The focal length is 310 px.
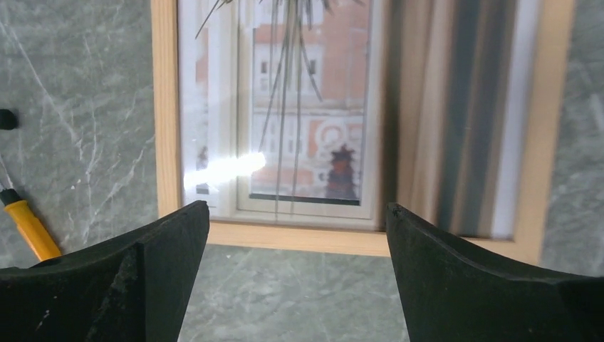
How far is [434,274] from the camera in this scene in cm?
8.9

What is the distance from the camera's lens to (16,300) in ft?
0.170

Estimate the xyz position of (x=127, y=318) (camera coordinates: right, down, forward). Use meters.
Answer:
(-0.049, 0.041, 0.083)

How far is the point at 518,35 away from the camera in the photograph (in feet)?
0.803

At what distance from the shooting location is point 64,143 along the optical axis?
31.3cm

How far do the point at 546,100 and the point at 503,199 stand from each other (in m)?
0.087

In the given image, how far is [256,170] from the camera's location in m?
0.281

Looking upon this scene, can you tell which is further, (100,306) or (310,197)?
(310,197)

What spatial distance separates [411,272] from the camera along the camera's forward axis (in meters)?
0.110

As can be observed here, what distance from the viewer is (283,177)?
0.279 meters

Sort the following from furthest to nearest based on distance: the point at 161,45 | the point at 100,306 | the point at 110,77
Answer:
the point at 110,77 → the point at 161,45 → the point at 100,306

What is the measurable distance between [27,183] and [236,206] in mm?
235

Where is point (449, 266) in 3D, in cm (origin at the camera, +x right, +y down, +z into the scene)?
(3.7, 2.5, 8.0)

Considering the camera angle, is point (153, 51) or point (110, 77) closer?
point (153, 51)

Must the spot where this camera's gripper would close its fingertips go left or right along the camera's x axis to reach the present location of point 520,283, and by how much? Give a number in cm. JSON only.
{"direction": "right", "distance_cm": 4.3}

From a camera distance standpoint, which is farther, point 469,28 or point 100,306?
point 469,28

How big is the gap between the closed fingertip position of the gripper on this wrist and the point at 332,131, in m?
0.133

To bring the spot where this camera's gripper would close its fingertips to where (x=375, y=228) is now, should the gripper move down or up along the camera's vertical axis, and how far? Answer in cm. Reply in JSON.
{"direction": "down", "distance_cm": 3.4}

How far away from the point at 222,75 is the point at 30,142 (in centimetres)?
22.3

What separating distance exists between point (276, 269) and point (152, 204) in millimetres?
142

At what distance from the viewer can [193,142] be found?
28.4 centimetres

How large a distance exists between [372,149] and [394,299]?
0.481 feet

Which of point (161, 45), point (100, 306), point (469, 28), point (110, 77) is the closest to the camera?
point (100, 306)

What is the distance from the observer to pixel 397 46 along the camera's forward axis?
25.4 cm

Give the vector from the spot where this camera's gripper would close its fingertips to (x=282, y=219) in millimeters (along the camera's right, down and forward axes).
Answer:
(-17, 27, 135)

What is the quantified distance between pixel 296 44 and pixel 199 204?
0.588 feet

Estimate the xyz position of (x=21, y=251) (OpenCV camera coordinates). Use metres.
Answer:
(-0.314, 0.090, 0.336)
